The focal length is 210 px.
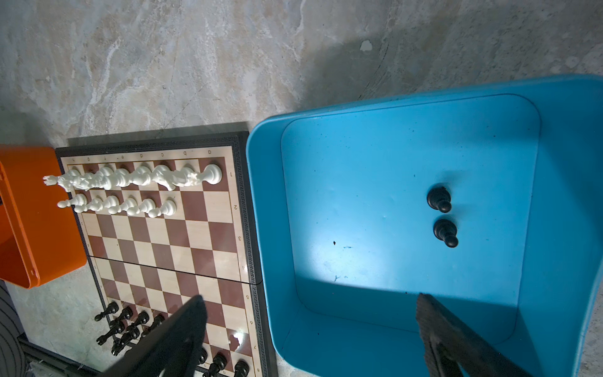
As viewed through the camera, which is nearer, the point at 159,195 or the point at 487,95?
the point at 487,95

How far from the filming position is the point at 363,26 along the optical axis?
0.512 ft

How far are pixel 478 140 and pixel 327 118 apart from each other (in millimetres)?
109

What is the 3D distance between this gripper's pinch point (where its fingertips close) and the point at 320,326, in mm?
138

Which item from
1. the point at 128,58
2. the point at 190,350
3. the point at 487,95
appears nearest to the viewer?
the point at 190,350

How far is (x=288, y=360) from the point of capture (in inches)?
6.73

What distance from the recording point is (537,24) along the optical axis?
0.420 feet

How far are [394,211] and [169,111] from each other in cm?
24.6

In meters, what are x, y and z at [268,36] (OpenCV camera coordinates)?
(-0.034, -0.117, 0.179)

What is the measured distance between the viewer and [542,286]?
135 mm

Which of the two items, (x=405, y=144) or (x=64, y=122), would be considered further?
(x=64, y=122)

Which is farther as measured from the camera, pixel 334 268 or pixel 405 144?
pixel 334 268

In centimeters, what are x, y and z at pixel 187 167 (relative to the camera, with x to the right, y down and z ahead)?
(-12.5, -1.7, 21.6)

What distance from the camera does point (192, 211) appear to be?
0.23 meters

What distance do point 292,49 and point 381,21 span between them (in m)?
0.07

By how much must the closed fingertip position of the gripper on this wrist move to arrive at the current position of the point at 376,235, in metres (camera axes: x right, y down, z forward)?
(0.059, -0.010, 0.090)

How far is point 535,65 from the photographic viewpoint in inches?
5.20

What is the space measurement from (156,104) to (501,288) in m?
0.36

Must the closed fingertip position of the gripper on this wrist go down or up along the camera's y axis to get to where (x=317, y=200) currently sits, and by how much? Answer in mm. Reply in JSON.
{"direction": "up", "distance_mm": 38}

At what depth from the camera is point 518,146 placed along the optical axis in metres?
0.14

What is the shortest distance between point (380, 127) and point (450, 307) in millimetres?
151

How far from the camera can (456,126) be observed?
0.491 feet

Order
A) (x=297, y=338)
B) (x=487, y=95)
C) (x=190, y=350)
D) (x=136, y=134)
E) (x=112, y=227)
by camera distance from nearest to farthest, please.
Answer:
(x=190, y=350) < (x=487, y=95) < (x=297, y=338) < (x=136, y=134) < (x=112, y=227)

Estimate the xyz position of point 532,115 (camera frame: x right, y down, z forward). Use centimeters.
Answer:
(14.3, -4.2, 13.6)

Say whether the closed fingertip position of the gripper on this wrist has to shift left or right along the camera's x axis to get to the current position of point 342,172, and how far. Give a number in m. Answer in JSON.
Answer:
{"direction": "right", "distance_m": 0.029}

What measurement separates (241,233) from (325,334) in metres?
0.12

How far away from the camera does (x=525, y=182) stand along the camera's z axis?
14.4 cm
